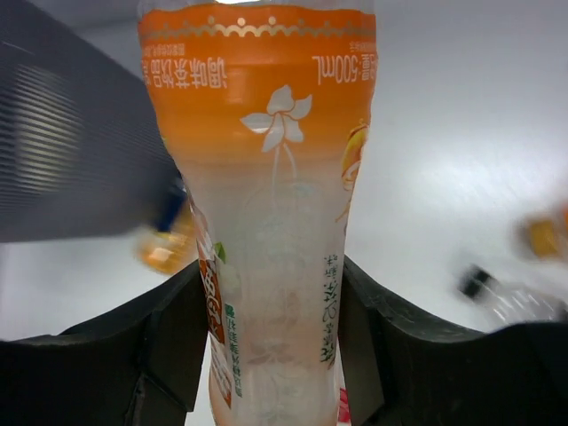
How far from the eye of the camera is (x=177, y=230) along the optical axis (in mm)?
430

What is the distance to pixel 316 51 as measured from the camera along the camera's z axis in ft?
0.23

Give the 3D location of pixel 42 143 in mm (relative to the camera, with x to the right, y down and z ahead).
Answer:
(-204, -60, 290)

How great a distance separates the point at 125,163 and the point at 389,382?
0.38 m

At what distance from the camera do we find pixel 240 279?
3.60 inches

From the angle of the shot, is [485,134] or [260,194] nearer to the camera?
[260,194]

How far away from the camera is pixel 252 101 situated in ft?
0.23

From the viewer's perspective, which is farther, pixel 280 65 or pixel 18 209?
pixel 18 209

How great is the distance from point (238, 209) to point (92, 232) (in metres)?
0.44

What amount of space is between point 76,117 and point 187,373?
302mm

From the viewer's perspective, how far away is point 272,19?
6.7 centimetres

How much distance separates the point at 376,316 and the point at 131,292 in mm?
507

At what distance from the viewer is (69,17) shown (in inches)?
22.11

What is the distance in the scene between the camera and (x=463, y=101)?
1.214 feet

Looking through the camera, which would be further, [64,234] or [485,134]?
[64,234]

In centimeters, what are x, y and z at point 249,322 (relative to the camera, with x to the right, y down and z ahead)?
(-1.0, 3.0, 9.7)

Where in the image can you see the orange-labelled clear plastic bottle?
[266,177]

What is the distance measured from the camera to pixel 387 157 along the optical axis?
394mm
